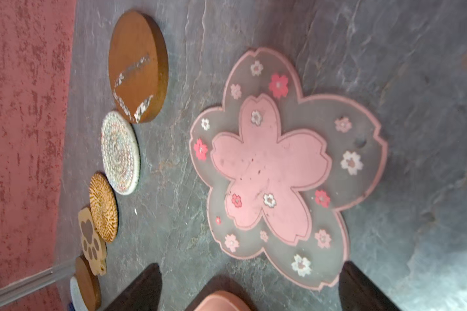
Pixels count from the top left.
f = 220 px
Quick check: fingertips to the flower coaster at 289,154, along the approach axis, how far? 7.0cm
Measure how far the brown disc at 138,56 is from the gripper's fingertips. 22.4cm
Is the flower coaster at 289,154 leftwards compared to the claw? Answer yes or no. no
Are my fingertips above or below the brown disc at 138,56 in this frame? below
